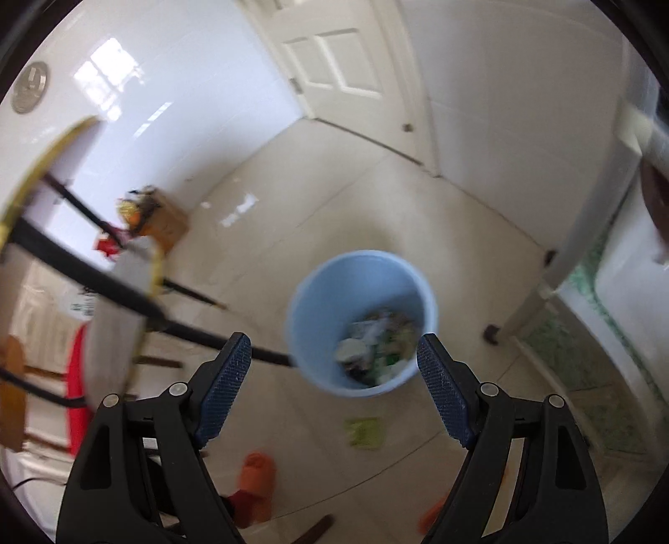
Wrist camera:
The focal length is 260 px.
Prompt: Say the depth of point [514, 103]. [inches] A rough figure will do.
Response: 13 inches

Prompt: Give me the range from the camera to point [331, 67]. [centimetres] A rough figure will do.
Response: 76 centimetres

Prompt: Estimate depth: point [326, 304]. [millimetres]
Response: 540 millimetres

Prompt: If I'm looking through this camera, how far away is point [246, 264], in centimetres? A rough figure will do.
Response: 97 centimetres

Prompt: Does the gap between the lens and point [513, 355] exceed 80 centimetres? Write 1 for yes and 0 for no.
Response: 0

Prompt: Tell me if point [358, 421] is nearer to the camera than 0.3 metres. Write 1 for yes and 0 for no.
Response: 0

